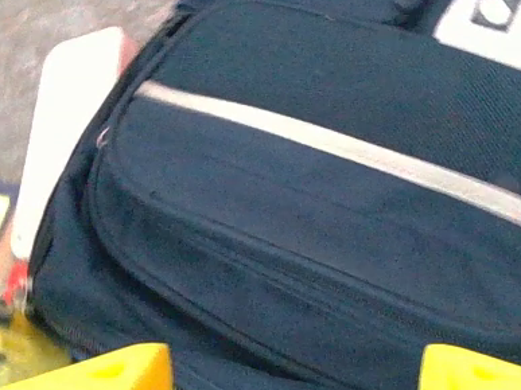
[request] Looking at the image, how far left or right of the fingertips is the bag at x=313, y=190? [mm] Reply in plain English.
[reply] Compared with the fingertips, the bag at x=313, y=190 sits off to the side by 7 mm right.
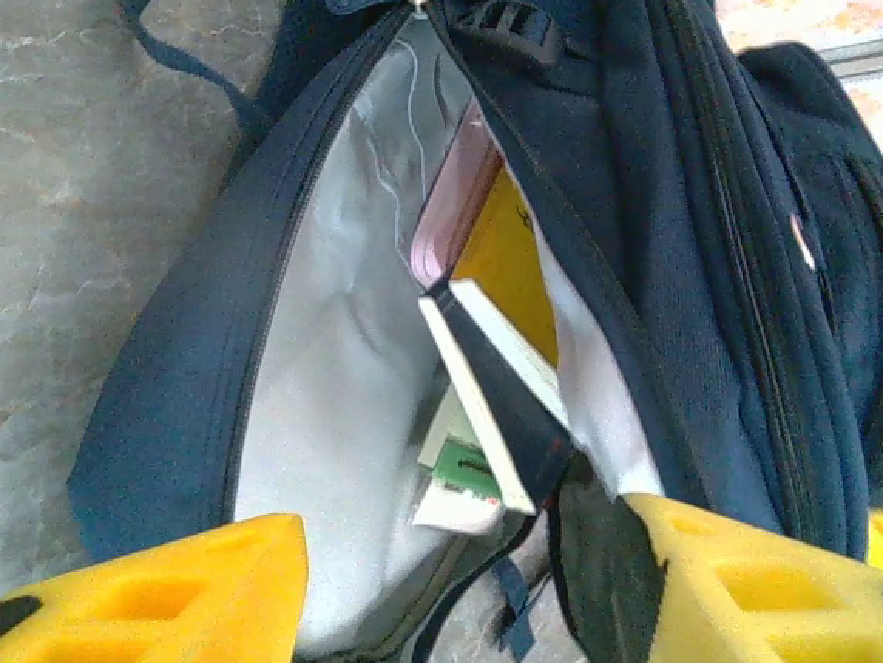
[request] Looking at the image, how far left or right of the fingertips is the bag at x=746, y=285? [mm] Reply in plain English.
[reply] Compared with the fingertips, the bag sits off to the side by 73 mm right.
